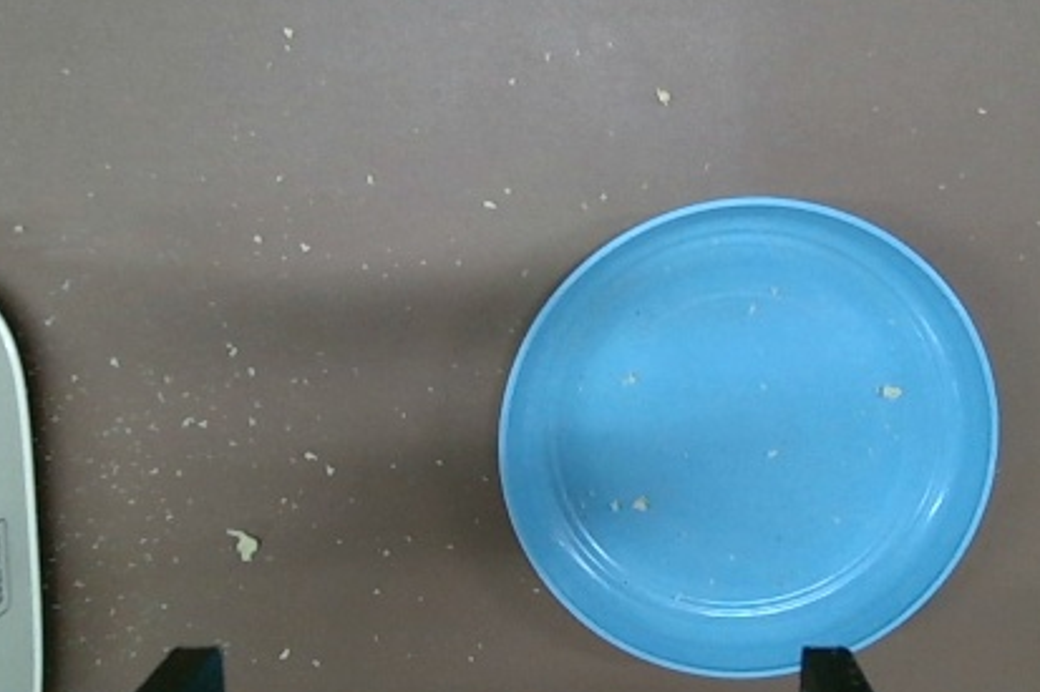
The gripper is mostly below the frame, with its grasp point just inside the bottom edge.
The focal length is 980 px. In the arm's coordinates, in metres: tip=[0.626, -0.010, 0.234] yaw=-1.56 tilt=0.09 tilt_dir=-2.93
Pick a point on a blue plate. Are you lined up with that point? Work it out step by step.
Blue plate: pixel (751, 413)
Going straight down, the gripper lands at: (540, 354)
Gap right in the image ≈ 0.086 m
Gap up in the image ≈ -0.030 m
Image right, in the arm's axes = (cos(yaw), sin(yaw)) = (cos(-1.56), sin(-1.56)) = (0.011, -1.000)
Image up, in the arm's axes = (-sin(yaw), cos(yaw)) = (1.000, 0.011)
Move = gap right × image right + gap up × image up = 0.086 × (0.011, -1.000) + (-0.030) × (1.000, 0.011) = (-0.029, -0.086) m
Goal = tip + move = (0.626, -0.010) + (-0.029, -0.086) = (0.597, -0.096) m
Distance to move = √((-0.029)² + (-0.086)²) = 0.091 m
Lined up (within 0.02 m)? 0.091 ≥ 0.02, so no
